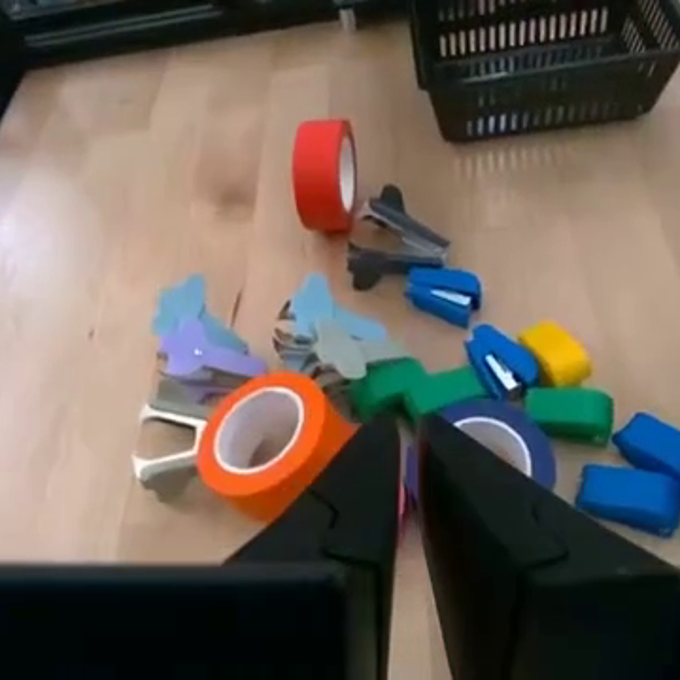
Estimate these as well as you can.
Query: Does the orange roll near (255, 439) lie on the left-hand or right-hand side of the gripper?
Result: left
Query: Is the red roll near (325, 174) leftward or rightward of the gripper?
Result: left
Query: What is the depth gap between the gripper fingertips and the orange roll near (255, 439), along the approach direction only (inches)?
Result: 5.7 in
